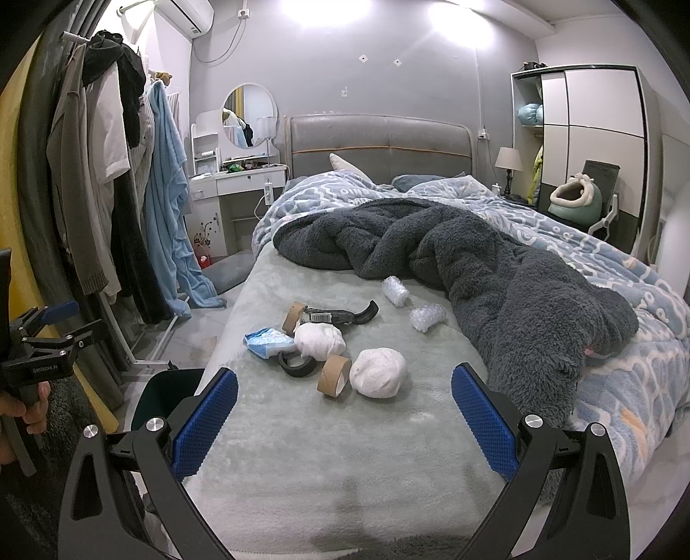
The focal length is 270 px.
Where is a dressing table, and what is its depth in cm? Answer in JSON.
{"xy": [237, 181], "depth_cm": 158.0}
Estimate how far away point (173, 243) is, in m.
1.107
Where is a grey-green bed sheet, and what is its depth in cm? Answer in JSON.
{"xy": [328, 448], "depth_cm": 22.7}
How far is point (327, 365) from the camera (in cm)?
28.8
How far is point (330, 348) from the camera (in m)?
0.326
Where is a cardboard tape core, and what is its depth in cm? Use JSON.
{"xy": [333, 375], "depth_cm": 28.0}
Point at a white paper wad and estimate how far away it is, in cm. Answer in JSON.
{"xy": [378, 378], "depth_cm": 27.0}
